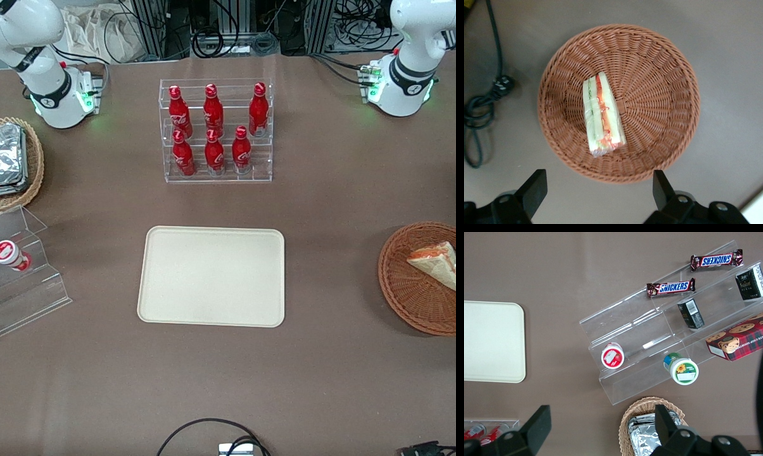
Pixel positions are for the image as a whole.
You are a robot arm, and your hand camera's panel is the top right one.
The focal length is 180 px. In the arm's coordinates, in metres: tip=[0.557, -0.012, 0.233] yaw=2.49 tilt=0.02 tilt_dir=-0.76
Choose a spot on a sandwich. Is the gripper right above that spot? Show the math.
Sandwich: pixel (601, 114)
Going straight down, the gripper lands at: (607, 139)
Error right in the image ≈ -0.011 m
Error up in the image ≈ 0.032 m
Image right, in the arm's axes = (cos(yaw), sin(yaw)) = (cos(2.49), sin(2.49)) = (-0.795, 0.606)
Image up, in the arm's axes = (-sin(yaw), cos(yaw)) = (-0.606, -0.795)
Move = error right × image right + error up × image up = -0.011 × (-0.795, 0.606) + 0.032 × (-0.606, -0.795) = (-0.011, -0.032) m
New position = tip + move = (0.557, -0.012) + (-0.011, -0.032) = (0.546, -0.044) m
Distance to move = √((-0.011)² + (-0.032)²) = 0.034 m
Lined up (within 0.02 m)? 0.034 ≥ 0.02, so no
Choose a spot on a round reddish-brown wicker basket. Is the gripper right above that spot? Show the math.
Round reddish-brown wicker basket: pixel (659, 93)
Going straight down, the gripper lands at: (607, 139)
Error right in the image ≈ 0.098 m
Error up in the image ≈ 0.060 m
Image right, in the arm's axes = (cos(yaw), sin(yaw)) = (cos(2.49), sin(2.49)) = (-0.795, 0.606)
Image up, in the arm's axes = (-sin(yaw), cos(yaw)) = (-0.606, -0.795)
Move = error right × image right + error up × image up = 0.098 × (-0.795, 0.606) + 0.060 × (-0.606, -0.795) = (-0.114, 0.012) m
New position = tip + move = (0.557, -0.012) + (-0.114, 0.012) = (0.443, 0.000) m
Distance to move = √((-0.114)² + 0.012²) = 0.115 m
Lined up (within 0.02 m)? 0.115 ≥ 0.02, so no
